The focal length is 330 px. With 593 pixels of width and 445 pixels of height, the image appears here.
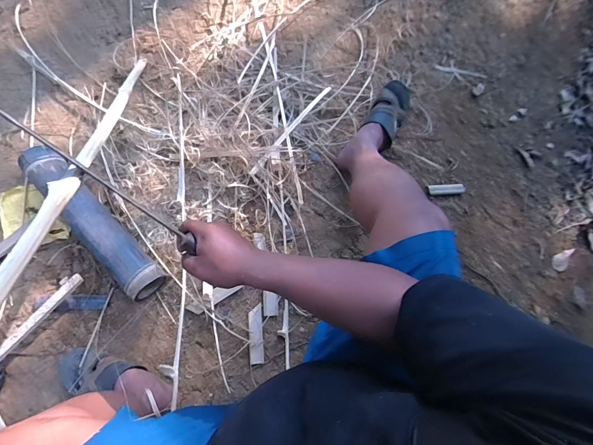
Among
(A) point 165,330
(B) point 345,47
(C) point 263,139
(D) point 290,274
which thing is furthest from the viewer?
(B) point 345,47

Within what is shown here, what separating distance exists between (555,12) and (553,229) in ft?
3.18

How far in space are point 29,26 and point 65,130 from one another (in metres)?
0.40

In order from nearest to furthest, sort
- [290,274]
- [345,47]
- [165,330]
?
[290,274]
[165,330]
[345,47]

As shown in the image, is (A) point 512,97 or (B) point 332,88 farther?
(A) point 512,97

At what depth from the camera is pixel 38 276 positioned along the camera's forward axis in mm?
834

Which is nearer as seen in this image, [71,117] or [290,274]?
[290,274]

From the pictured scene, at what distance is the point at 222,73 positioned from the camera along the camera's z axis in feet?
3.30

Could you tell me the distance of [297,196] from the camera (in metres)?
0.90

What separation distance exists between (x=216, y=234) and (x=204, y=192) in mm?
512

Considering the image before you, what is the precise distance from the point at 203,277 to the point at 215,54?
2.840ft

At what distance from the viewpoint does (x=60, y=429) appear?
38.8 cm

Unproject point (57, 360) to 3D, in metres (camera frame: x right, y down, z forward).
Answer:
(-0.576, 0.332, 0.786)

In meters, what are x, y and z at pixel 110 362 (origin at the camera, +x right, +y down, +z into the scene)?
(-0.431, 0.323, 0.756)

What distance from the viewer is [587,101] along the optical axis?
1.28 m

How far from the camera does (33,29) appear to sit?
40.33 inches

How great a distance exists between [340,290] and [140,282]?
0.56 meters

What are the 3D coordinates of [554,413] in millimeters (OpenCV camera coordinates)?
(140, 104, 177)

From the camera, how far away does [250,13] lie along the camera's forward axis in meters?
1.10

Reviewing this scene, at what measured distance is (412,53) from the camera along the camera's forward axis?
1.11 m

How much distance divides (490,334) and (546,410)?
85mm

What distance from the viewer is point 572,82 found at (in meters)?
1.35
